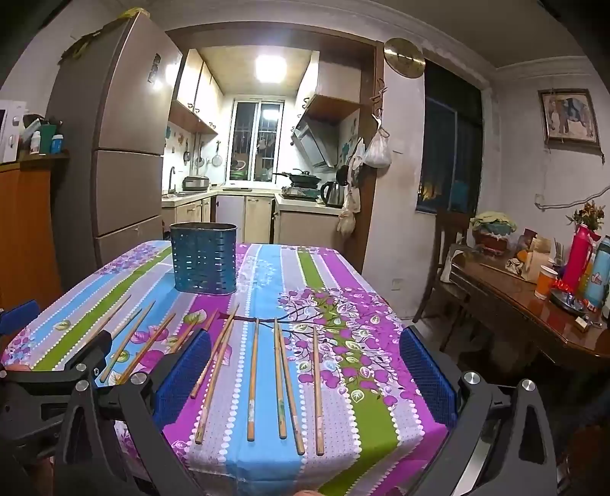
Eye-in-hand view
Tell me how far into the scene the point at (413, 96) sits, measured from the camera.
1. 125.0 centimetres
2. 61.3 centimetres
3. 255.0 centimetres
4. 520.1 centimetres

1

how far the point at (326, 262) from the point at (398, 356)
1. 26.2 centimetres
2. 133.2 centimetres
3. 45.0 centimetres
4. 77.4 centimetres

3

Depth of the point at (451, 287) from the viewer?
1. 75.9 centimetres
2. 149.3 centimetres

2

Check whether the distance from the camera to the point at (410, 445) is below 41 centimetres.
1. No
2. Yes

2

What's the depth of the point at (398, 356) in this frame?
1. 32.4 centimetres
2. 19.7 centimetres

1

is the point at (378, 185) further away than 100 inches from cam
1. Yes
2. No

2

